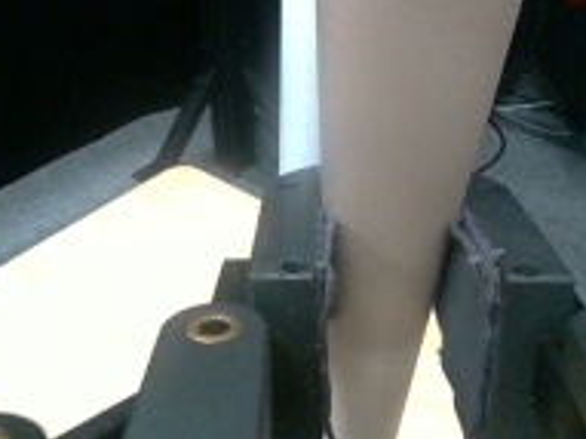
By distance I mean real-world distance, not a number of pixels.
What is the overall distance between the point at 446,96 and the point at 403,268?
0.026 m

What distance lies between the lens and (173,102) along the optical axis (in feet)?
5.949

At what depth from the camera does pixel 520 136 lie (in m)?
1.889

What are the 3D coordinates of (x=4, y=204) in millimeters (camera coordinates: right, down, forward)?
(-689, -38, 1612)

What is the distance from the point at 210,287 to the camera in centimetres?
55.5

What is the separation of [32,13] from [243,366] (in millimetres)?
1519

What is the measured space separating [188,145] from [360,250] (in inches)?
69.34

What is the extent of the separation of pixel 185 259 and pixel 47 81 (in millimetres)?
1097

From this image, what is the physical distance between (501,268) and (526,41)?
2.118m

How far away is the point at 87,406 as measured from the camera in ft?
1.516

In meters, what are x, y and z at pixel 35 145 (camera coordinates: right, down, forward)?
(-0.602, -0.174, 1.572)

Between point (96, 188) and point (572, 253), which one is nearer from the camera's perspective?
point (572, 253)

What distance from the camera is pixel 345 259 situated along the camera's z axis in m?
0.092

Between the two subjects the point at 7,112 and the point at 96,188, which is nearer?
the point at 7,112

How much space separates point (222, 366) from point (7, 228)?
1607 mm

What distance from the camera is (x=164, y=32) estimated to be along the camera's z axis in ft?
5.534

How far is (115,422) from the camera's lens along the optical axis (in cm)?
7.0

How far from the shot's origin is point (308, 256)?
3.15 inches

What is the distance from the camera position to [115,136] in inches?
72.21

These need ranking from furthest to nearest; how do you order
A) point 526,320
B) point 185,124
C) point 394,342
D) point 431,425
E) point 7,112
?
point 185,124 > point 7,112 > point 431,425 > point 394,342 > point 526,320

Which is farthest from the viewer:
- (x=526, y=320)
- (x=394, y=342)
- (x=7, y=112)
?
(x=7, y=112)

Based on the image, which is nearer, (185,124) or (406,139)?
(406,139)

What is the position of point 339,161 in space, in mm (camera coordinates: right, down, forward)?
(6, -7, 83)
